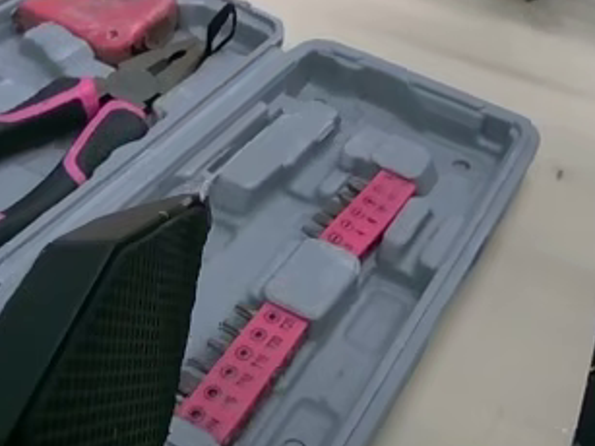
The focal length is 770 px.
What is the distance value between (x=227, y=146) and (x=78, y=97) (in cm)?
6.1

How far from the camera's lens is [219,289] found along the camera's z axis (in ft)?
0.835

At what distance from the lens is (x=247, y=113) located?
313 mm

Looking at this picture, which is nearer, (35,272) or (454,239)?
(35,272)

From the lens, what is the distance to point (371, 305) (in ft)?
0.823

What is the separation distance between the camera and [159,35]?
35.9 centimetres

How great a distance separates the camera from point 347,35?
38.8 centimetres

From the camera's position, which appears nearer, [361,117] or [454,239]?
[454,239]

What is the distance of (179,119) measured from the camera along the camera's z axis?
30.6 cm

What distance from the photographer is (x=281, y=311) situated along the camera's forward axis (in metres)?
0.240

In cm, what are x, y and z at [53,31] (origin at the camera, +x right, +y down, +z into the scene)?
(-10.8, -8.5, 34.7)

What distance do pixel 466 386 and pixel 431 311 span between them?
26 mm

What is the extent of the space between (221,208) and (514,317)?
0.110m

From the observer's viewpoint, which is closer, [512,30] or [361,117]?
[361,117]

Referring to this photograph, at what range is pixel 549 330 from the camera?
0.257m

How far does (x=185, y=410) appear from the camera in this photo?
21.8 centimetres

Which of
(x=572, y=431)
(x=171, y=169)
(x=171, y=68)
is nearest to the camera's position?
(x=572, y=431)

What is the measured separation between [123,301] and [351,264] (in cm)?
17.7

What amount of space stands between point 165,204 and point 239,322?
15.1 cm

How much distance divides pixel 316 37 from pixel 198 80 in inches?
3.39

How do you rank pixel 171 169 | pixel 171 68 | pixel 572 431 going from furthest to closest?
pixel 171 68
pixel 171 169
pixel 572 431

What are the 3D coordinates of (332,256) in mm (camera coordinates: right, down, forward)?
(11, 11, 253)

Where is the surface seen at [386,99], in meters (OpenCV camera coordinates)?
(0.039, -0.054, 0.332)
